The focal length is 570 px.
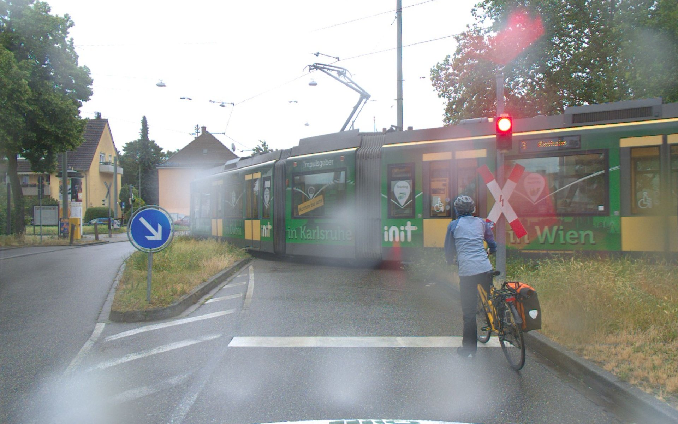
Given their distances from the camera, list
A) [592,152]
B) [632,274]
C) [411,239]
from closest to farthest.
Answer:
[632,274] → [592,152] → [411,239]

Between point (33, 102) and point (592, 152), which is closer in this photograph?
point (592, 152)

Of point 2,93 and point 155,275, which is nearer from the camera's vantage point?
point 155,275

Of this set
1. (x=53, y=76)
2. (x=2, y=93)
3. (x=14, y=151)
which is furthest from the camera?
(x=53, y=76)

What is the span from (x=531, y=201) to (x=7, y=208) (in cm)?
3482

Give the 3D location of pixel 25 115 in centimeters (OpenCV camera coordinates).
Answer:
(-1577, -439, 2815)

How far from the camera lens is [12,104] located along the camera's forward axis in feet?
74.9

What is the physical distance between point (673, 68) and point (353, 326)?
20.3 metres

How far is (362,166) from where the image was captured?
570 inches

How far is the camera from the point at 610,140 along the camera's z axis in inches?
444

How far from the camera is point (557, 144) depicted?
1184 centimetres

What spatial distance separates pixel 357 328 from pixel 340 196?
7574 millimetres

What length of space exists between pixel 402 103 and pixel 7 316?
2024 centimetres

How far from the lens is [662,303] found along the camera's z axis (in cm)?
648

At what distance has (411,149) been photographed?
13.6 meters

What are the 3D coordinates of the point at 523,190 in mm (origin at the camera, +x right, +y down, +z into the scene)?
(3822, -362, 12177)

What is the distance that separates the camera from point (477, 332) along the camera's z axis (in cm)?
596

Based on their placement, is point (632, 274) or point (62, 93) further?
point (62, 93)

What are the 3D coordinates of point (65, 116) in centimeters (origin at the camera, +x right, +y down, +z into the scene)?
(-1388, -437, 2840)

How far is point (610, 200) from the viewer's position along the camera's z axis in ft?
36.9

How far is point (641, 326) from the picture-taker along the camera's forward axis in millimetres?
6337

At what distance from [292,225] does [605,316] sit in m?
10.9

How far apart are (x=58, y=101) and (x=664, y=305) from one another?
27.5 m
